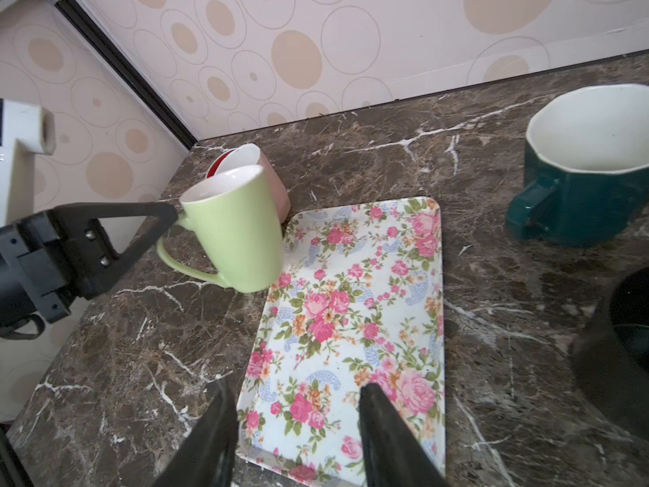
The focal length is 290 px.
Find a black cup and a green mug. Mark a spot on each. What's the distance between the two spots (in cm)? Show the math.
Black cup: pixel (636, 317), depth: about 21.3 cm
Green mug: pixel (228, 214), depth: about 24.8 cm
Gap across the image: about 31.6 cm
Depth gap = 24.8 - 21.3 = 3.5 cm
Distance = sqrt(gap across the image^2 + depth gap^2) = sqrt(31.6^2 + 3.5^2) = 31.8 cm
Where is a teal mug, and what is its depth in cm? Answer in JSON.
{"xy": [610, 136], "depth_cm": 22.0}
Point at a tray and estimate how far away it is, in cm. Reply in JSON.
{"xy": [353, 313], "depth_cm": 33.5}
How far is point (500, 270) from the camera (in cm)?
29.1
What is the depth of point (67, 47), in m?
0.637
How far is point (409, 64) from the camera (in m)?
0.490
